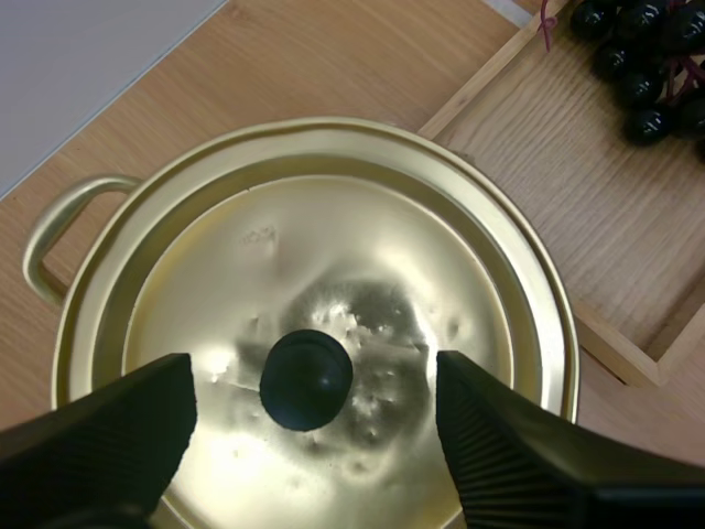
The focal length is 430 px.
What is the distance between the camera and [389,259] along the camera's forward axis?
14.6 cm

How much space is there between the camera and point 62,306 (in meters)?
0.14

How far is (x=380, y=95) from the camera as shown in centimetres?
24.1

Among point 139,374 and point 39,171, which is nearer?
point 139,374

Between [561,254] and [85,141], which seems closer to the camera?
[561,254]

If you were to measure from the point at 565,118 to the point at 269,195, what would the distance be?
17.1cm

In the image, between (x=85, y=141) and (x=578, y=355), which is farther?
(x=85, y=141)

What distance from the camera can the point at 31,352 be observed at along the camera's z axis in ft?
0.70

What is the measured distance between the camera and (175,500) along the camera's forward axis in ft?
0.44

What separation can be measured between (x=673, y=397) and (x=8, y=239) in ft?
1.15

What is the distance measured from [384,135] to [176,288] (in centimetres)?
8.7

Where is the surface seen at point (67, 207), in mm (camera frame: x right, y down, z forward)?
(-93, -18, 135)

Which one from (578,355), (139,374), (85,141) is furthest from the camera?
(85,141)

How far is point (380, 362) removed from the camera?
138 millimetres

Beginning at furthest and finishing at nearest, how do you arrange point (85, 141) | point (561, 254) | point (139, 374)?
point (85, 141), point (561, 254), point (139, 374)

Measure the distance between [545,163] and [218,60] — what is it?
19.2 centimetres

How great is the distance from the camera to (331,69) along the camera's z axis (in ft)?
0.80

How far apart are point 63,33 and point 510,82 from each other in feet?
0.85

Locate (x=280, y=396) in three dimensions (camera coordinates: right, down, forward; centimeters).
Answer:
(-2.1, 3.5, 11.3)

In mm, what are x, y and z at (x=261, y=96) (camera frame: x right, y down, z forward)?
(-56, -94, 241)

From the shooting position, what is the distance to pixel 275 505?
0.13m

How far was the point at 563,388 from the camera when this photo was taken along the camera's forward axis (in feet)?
0.44

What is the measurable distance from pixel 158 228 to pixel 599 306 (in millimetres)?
199
